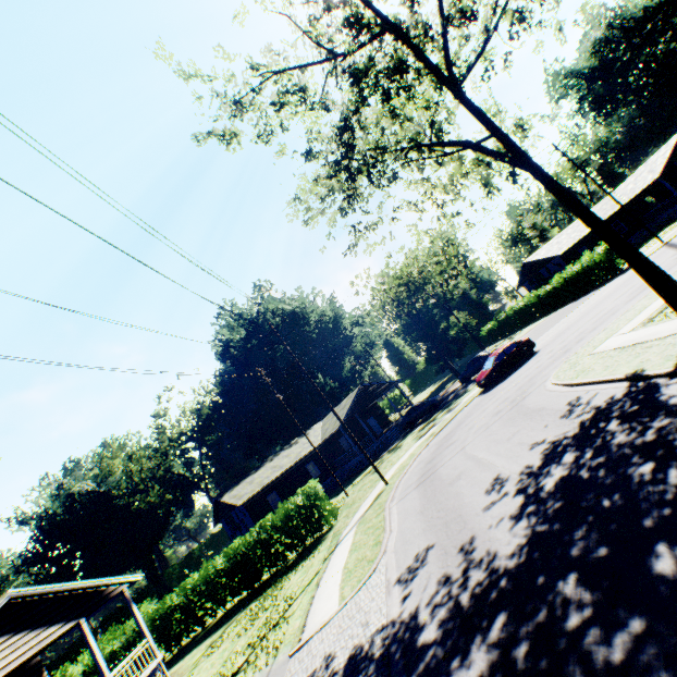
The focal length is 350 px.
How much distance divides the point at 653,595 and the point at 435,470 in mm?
11777

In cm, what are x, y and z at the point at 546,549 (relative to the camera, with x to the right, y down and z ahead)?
(379, 383, 634)

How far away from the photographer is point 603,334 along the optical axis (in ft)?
51.9

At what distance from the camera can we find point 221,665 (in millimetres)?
12959

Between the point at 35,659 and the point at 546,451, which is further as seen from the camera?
the point at 35,659

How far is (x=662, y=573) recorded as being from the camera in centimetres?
448

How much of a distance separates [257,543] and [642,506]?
19.8m

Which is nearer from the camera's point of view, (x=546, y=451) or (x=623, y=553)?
(x=623, y=553)

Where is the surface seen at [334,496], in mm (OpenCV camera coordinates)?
(-320, 13757, 30383)

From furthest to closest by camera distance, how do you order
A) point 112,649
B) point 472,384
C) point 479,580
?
point 472,384, point 112,649, point 479,580

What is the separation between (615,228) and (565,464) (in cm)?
4805

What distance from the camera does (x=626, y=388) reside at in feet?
32.2

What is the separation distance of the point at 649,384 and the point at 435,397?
24864 mm

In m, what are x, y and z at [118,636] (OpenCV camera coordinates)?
(-12.64, 17.08, 20.27)

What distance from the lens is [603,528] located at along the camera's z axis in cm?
583

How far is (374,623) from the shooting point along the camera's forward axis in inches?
320

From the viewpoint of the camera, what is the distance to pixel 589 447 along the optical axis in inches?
329

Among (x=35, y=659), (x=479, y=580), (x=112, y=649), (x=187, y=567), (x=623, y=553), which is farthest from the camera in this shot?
(x=187, y=567)

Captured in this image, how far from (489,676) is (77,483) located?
69342 millimetres

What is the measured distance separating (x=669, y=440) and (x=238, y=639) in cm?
1641

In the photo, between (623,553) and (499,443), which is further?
(499,443)

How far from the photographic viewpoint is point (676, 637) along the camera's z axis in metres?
3.76

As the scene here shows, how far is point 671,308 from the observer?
12.5 m
